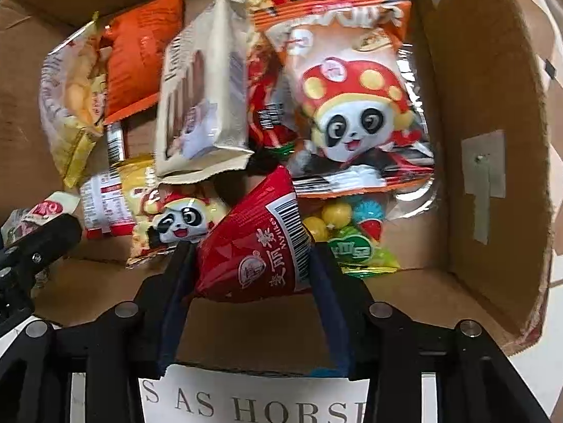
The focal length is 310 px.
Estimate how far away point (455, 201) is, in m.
0.160
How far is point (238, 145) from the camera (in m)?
0.137
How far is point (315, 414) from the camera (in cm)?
18.4
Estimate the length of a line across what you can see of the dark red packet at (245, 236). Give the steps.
True size: about 3.8 cm
Edge pixels: (200, 244), (303, 227)
Size in pixels = sqrt((303 - 200)^2 + (244 - 227)^2) = 104 px
